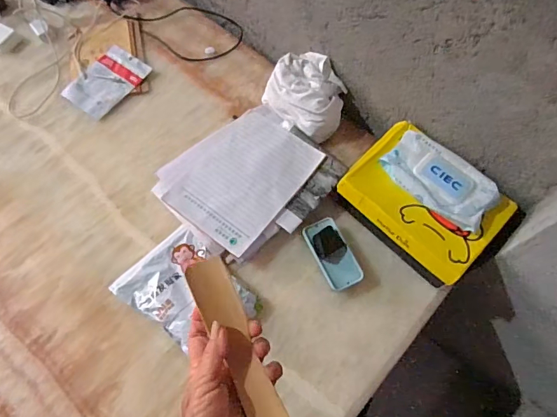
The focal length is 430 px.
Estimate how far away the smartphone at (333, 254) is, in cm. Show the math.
Edge pixels: (314, 222), (350, 287)
True span across the view: about 13.1 cm
Span in the image = sqrt((350 - 314)^2 + (287 - 222)^2) = 74 px
Distance from the camera = focal length * true span / span in the image = 430 * 13.1 / 74 = 76.1 cm
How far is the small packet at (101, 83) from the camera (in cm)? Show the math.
Edge pixels: (77, 108), (135, 57)
True span across the view: about 16.6 cm
Span in the image = sqrt((135 - 77)^2 + (108 - 57)^2) = 77 px
Distance from the camera = focal length * true span / span in the image = 430 * 16.6 / 77 = 92.7 cm
